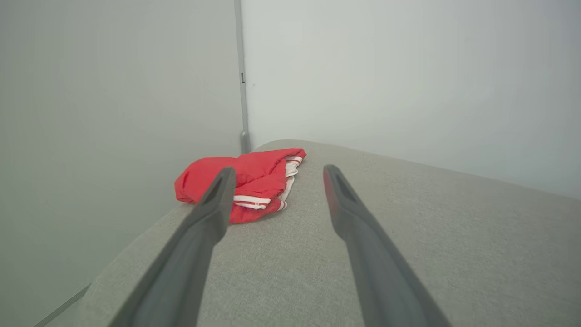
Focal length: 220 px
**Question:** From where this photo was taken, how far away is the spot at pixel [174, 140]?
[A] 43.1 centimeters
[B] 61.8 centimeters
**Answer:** B

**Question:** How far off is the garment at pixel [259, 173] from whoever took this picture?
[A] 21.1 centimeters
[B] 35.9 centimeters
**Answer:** B

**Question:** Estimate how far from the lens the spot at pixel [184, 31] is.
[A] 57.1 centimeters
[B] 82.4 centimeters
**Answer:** A

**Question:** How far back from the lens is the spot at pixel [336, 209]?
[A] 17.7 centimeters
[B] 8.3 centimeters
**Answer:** B

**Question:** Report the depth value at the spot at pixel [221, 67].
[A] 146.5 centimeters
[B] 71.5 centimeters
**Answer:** B

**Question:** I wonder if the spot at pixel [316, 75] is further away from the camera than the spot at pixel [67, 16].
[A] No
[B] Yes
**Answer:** B

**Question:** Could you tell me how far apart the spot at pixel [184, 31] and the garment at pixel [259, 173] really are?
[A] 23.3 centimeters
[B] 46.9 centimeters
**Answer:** B

